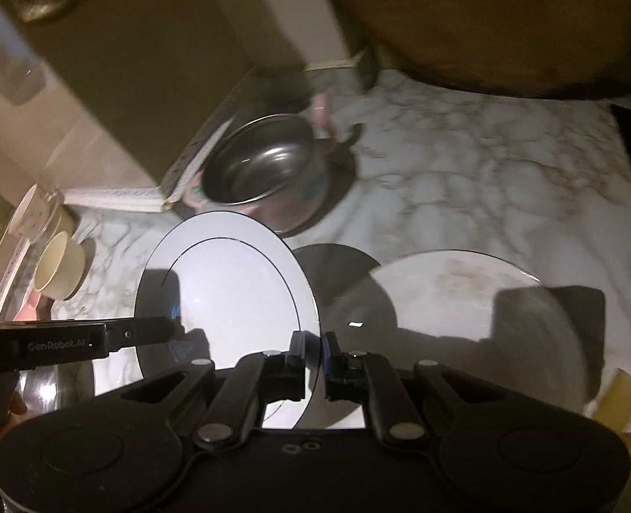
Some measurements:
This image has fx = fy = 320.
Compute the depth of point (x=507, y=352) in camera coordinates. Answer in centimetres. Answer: Close to 20 cm.
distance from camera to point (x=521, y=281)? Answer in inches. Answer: Roughly 8 in from the viewpoint.
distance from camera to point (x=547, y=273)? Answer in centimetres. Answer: Depth: 23 cm.
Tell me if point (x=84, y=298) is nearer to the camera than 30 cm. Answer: Nope
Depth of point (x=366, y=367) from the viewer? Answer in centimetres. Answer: Approximately 9 cm.
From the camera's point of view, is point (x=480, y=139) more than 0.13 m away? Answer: Yep
